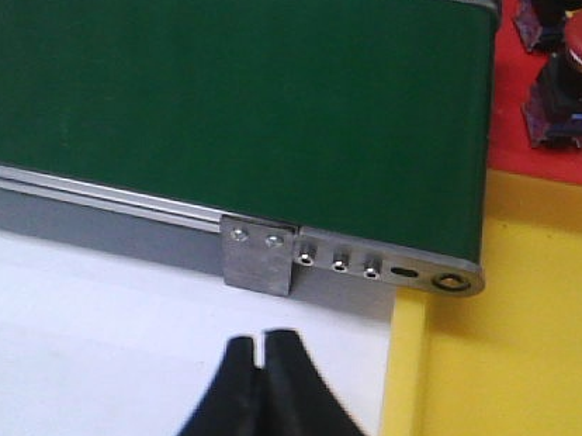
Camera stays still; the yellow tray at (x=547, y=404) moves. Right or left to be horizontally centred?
Left.
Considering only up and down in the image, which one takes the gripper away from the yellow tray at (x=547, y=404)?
Up.
